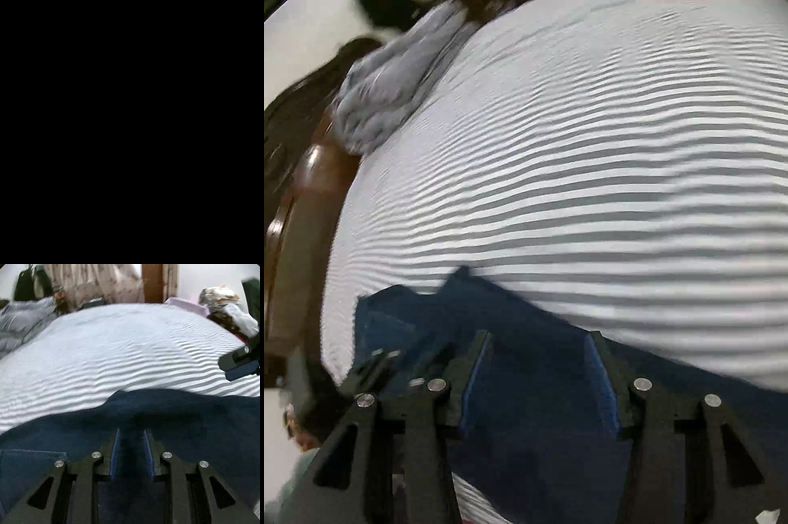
closer to camera (the spot at pixel (623, 166) vs the spot at pixel (542, 220)): The spot at pixel (623, 166)
Euclidean the spot at pixel (542, 220)–the spot at pixel (613, 402): 0.20 meters
the spot at pixel (707, 231) vs the spot at pixel (613, 402) farther: The spot at pixel (707, 231)
range to the spot at pixel (434, 310): 0.28 meters
depth at the spot at pixel (630, 146): 0.21 meters
the spot at pixel (557, 72) z distance from camera: 0.31 meters
